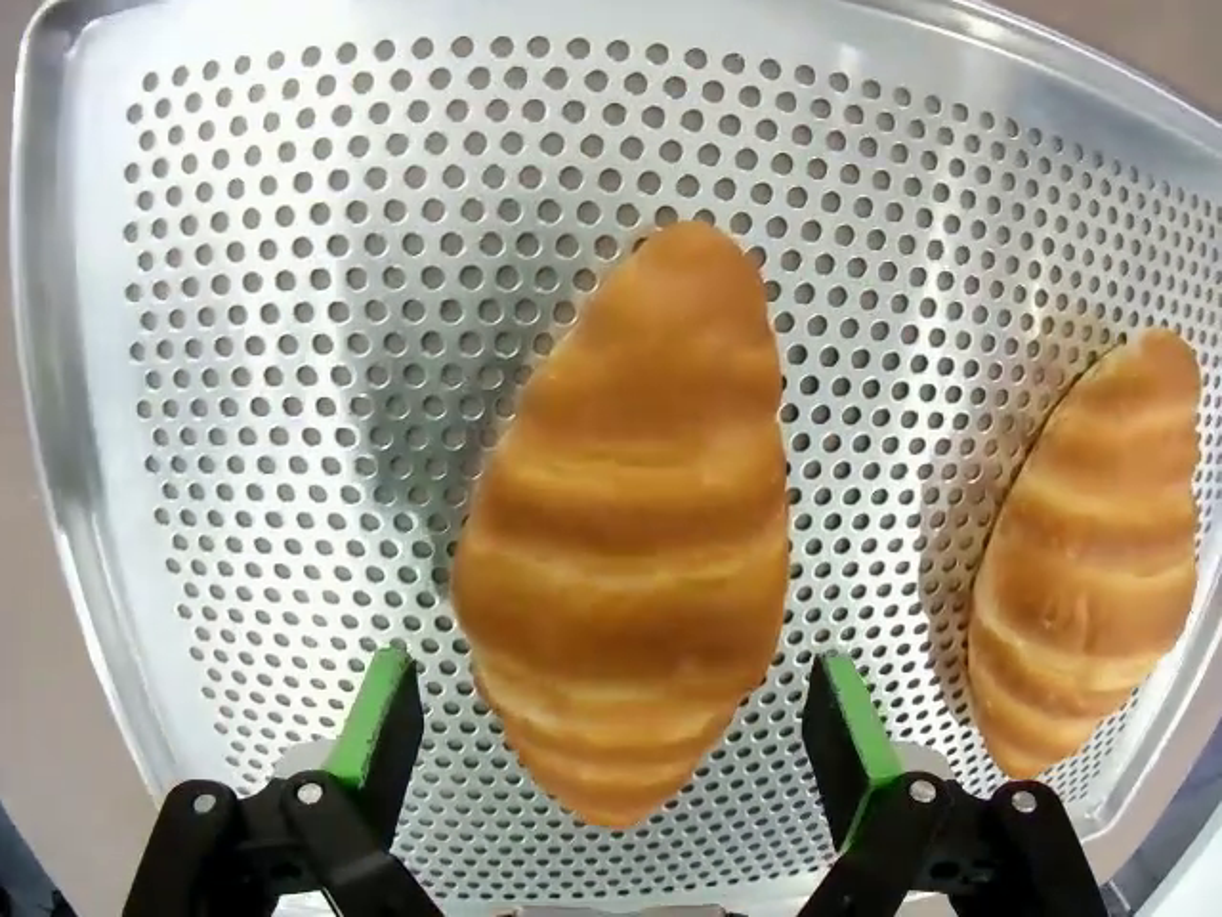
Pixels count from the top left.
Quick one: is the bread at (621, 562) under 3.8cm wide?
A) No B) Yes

A

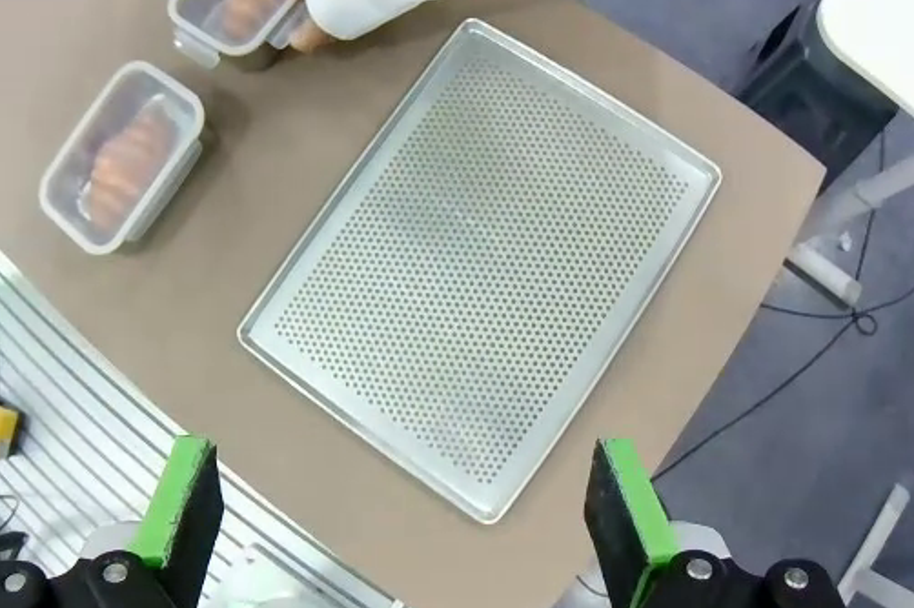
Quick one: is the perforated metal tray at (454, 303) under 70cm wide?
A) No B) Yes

B

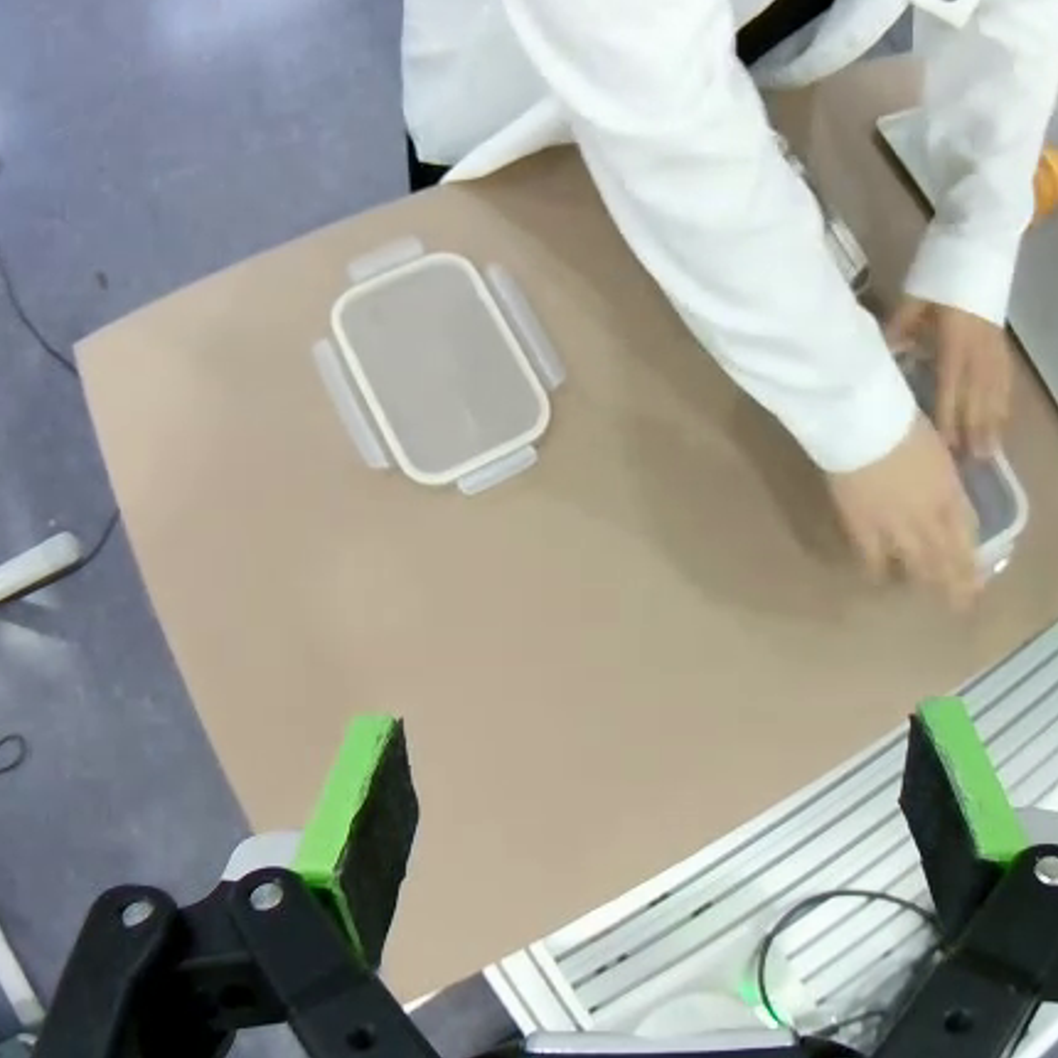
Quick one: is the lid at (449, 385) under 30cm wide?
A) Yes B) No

A

